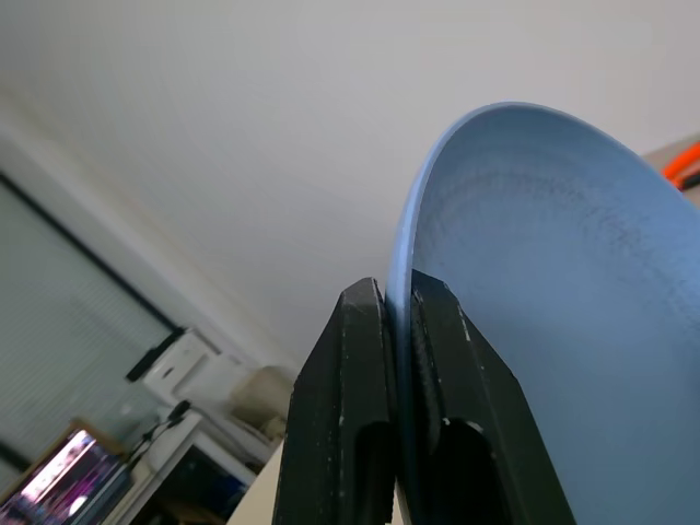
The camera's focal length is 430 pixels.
[INFO] the point at (514, 303) z-depth (cm): 14.9
[INFO] the point at (625, 232) camera distance (cm): 18.4
[INFO] the point at (365, 133) camera distance (cm): 80.2
[INFO] lens-to-point at (645, 245) distance (cm): 18.7
[INFO] estimated depth of the point at (433, 363) (cm): 6.5
[INFO] the point at (412, 510) distance from lens (cm): 6.6
